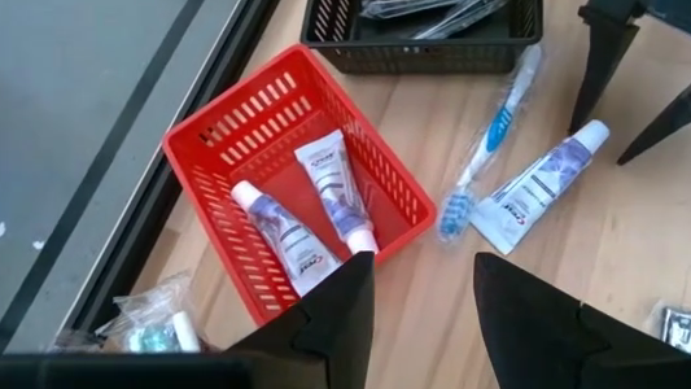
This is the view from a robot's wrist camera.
| wrist-cam gripper alignment to the red basket at column 231, row 113 | 5 inches to the left / 1 inch up |
| the red basket at column 231, row 113 forward separation from the jaw tips along the tool axis | 7 inches |
